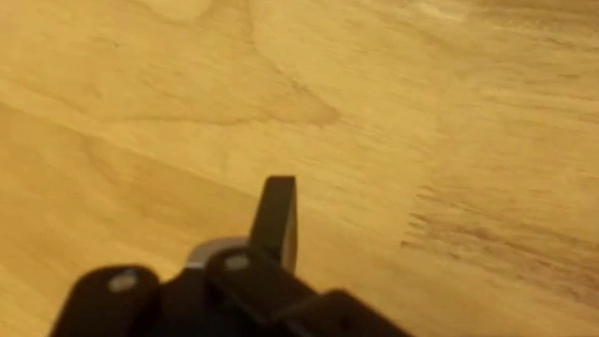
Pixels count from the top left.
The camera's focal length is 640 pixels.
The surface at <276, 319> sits 95 millimetres from the camera.
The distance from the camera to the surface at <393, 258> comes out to 209 millimetres.
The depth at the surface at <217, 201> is 238 millimetres.
